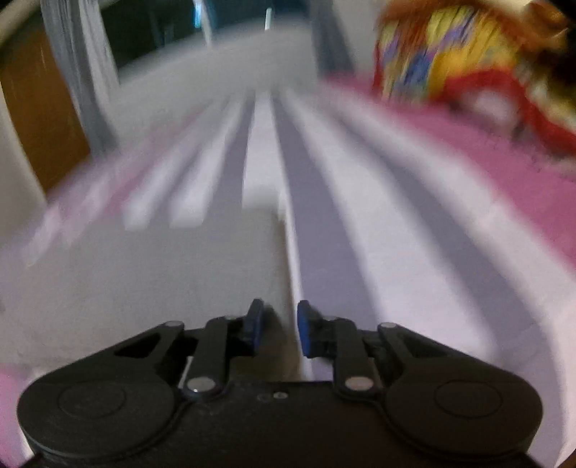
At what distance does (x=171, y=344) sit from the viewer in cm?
7.4

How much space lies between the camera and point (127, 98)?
61.52 inches

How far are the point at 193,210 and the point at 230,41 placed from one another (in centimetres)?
184.8

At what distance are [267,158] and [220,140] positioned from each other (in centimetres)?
22.7

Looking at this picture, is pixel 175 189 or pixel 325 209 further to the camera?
pixel 175 189

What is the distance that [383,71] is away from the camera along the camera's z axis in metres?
0.660

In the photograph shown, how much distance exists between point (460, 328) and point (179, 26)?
231.6 cm

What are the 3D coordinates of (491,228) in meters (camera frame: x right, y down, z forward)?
(0.176, -0.014, 0.176)

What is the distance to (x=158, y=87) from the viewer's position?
1.574 m

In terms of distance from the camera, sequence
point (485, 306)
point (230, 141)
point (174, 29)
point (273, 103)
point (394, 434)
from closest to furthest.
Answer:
point (394, 434)
point (485, 306)
point (230, 141)
point (273, 103)
point (174, 29)

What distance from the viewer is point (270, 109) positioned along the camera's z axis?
2.301ft

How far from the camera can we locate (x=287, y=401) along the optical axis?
0.169ft

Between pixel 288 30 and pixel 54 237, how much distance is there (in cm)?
193.7

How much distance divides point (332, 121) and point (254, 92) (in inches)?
60.87

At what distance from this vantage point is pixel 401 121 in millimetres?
418

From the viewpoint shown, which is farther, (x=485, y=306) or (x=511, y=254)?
(x=511, y=254)

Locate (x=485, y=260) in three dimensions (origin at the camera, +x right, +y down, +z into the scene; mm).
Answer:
(147, 11, 154)

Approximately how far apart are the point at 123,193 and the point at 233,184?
28.2 centimetres

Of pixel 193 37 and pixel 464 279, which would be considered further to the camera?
pixel 193 37

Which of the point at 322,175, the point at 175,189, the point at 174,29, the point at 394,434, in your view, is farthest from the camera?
the point at 174,29

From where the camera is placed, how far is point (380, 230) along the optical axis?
20.8 cm

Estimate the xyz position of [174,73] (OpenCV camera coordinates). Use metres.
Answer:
(-0.788, -1.248, 1.541)

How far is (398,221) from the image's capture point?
210mm
